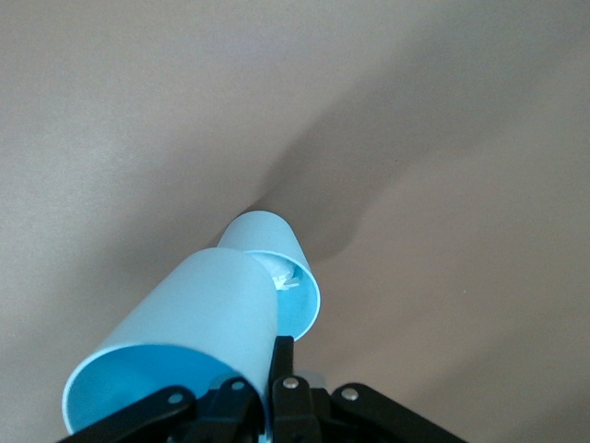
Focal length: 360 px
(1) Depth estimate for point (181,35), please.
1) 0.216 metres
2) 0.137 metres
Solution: 1
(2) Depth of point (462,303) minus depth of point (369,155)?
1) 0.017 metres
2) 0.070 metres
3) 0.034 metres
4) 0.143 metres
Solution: 2
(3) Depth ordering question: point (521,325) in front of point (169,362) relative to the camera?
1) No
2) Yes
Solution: 1
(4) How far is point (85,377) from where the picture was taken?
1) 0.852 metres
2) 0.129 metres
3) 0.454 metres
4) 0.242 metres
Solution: 2
